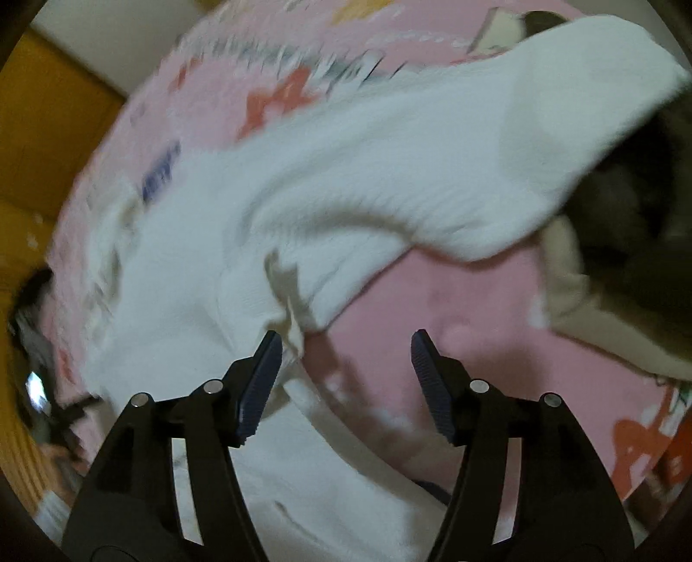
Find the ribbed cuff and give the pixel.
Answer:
(287, 311)

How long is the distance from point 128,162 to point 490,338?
760 millimetres

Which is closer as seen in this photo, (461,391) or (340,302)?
(461,391)

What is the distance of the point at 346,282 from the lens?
19.3 cm

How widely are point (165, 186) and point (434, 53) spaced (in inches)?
16.14

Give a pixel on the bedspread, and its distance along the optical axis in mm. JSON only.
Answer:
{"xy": [475, 324], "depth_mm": 161}

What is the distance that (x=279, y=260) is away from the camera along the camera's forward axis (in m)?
0.209

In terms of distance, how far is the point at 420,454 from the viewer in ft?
0.490

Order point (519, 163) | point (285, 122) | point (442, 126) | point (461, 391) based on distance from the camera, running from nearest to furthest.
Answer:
1. point (461, 391)
2. point (519, 163)
3. point (442, 126)
4. point (285, 122)

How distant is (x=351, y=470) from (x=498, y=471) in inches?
5.99

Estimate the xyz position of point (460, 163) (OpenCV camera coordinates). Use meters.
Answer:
(0.080, -0.075, 0.168)

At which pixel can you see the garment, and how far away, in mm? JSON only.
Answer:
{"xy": [346, 172], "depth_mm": 196}

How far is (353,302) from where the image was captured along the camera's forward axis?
19.2cm

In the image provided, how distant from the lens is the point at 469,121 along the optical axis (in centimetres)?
17.3

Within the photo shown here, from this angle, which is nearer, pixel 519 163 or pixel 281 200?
pixel 519 163

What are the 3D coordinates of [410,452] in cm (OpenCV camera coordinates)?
(4.3, 12.7, 15.2)

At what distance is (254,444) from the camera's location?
0.602 ft

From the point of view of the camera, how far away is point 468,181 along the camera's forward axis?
0.163m

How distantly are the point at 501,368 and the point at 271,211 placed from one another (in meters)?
0.211

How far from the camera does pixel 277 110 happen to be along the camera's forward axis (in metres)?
0.270
